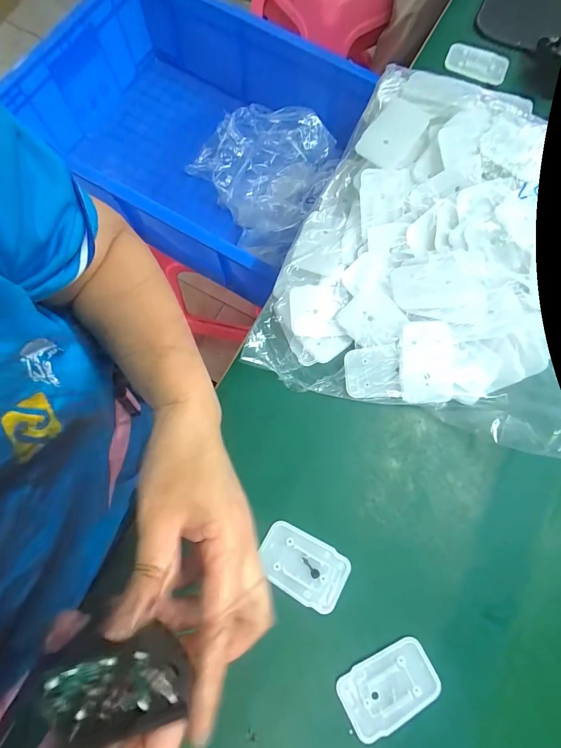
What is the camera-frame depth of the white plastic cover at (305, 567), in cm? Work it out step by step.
Opposite edges: (260, 545), (342, 590)
Physical size across the view: about 7.4 cm
Size in the image = sqrt((342 - 260)^2 + (590 - 545)^2) = 94 px
Focal length: about 350 px
Distance from the camera = focal length * physical size / size in the image = 350 * 7.4 / 94 = 27.6 cm
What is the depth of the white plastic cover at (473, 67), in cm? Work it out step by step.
Opposite edges: (446, 54), (506, 74)
Physical size across the view: about 7.3 cm
Size in the image = sqrt((506 - 446)^2 + (74 - 54)^2) = 63 px
Distance from the camera = focal length * physical size / size in the image = 350 * 7.3 / 63 = 40.6 cm
